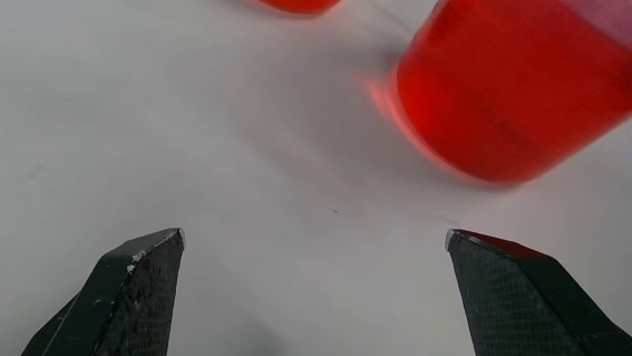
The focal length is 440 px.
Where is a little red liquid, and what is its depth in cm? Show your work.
Location: (506, 82)
Endpoints: (433, 12), (581, 146)
Size in pixels = sqrt((581 - 433)**2 + (146 - 12)**2) = 200 px
Real size ~ 7.5 cm
Distance = focal length * real size / size in pixels = 440 * 7.5 / 200 = 16.5 cm
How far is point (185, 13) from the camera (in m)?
0.18
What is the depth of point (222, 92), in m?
0.16
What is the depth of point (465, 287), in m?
0.10
